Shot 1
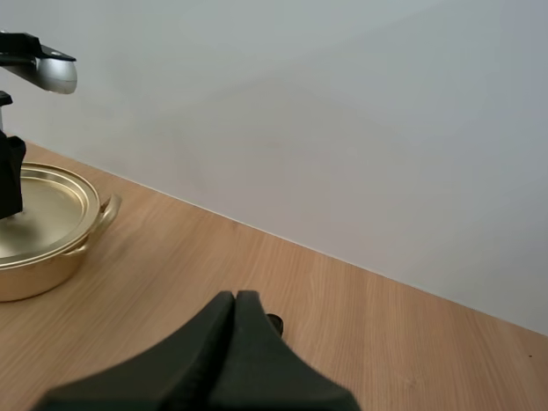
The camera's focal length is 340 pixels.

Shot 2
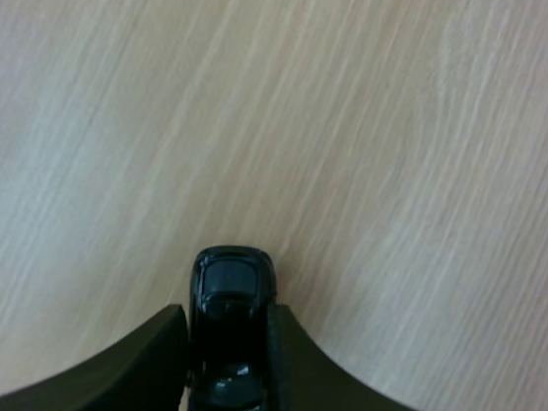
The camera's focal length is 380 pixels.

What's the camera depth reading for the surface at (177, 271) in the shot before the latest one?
16.7 inches
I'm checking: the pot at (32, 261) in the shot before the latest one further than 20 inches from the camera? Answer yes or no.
No
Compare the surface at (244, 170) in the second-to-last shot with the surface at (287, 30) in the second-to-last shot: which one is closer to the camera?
The surface at (287, 30) in the second-to-last shot
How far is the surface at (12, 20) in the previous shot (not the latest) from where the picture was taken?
17.7 inches
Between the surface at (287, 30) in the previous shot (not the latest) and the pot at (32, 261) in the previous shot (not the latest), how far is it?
13.5 inches
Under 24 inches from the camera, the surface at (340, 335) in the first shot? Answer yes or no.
Yes
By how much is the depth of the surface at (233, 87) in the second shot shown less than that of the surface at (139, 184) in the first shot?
15.8 inches
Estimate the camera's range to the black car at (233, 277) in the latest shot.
4.5 inches
